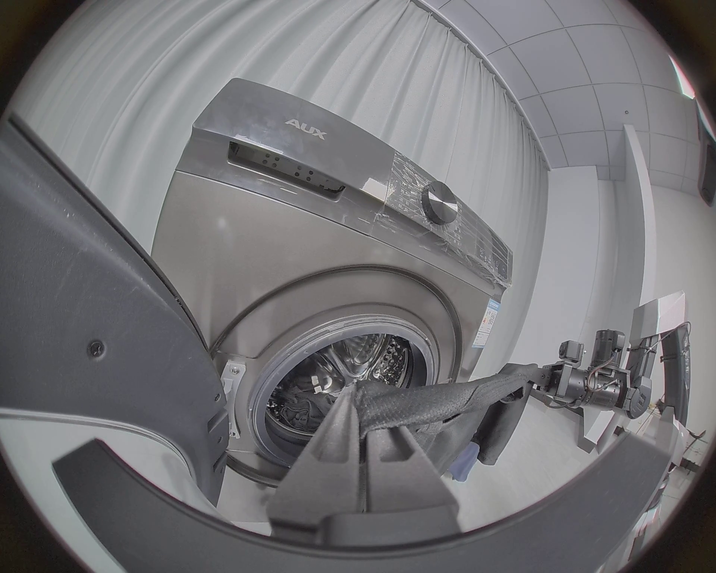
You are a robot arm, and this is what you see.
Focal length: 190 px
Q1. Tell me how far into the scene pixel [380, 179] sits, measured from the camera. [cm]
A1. The depth is 19.8cm.

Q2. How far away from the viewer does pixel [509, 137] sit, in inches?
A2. The depth is 45.1in.

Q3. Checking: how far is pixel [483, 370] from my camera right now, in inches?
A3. The camera is 64.8in from pixel [483, 370].

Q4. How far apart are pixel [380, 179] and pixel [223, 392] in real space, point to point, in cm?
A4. approx 27.0cm

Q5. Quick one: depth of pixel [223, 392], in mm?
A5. The depth is 144mm.

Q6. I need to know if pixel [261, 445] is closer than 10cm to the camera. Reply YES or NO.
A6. NO.

